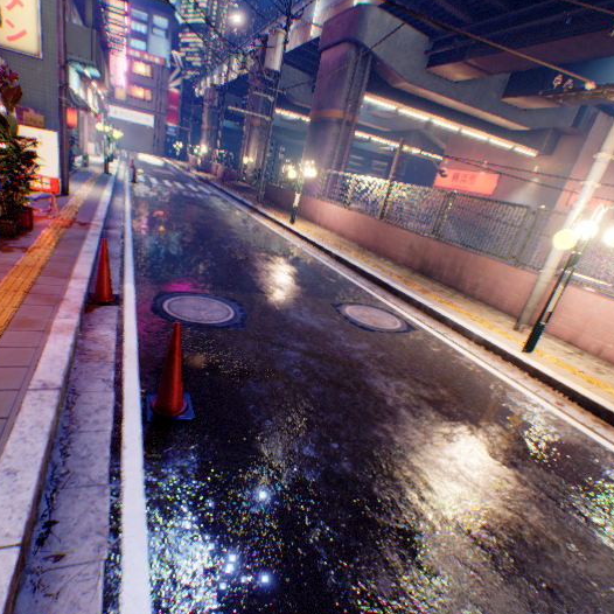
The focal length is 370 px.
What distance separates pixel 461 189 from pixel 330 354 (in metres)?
33.1

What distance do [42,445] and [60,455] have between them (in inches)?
9.1

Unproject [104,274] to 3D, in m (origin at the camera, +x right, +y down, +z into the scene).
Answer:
(-2.73, -0.42, 4.88)

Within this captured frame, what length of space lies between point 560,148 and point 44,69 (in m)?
29.9

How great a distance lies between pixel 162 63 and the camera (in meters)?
54.4

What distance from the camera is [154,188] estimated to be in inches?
743

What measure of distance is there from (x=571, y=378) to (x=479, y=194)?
98.3 ft

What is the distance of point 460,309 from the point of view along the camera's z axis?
26.9ft

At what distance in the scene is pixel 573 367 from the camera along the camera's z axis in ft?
20.5

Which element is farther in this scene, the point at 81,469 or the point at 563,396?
the point at 563,396

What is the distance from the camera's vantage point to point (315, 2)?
2363 cm

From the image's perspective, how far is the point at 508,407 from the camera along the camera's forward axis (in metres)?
4.84

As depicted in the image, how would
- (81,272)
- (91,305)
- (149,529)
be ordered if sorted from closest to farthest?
(149,529) → (91,305) → (81,272)

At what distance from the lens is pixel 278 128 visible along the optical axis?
5409 cm

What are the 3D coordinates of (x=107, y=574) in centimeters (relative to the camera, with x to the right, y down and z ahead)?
(-107, 144, 185)

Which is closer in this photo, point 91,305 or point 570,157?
point 91,305

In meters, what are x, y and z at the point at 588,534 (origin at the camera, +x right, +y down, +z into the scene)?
(2.26, 1.84, 3.04)

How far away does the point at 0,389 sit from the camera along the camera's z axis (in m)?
2.67

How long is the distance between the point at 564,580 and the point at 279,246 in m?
10.1

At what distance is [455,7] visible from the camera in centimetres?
1670

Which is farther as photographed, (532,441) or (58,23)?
(58,23)

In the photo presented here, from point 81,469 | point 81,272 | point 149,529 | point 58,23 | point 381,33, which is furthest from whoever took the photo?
point 381,33

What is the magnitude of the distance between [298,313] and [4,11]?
13.4m
